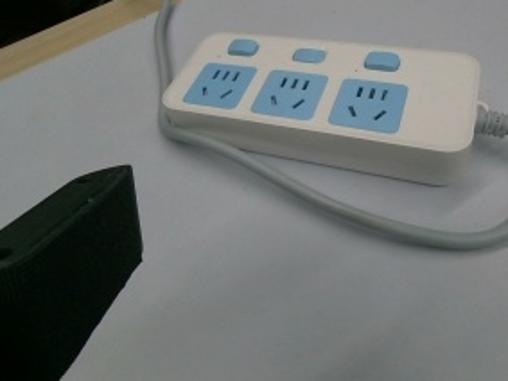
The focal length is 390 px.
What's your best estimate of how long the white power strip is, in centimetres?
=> 16.3 centimeters
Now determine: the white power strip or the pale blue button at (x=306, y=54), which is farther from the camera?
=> the pale blue button
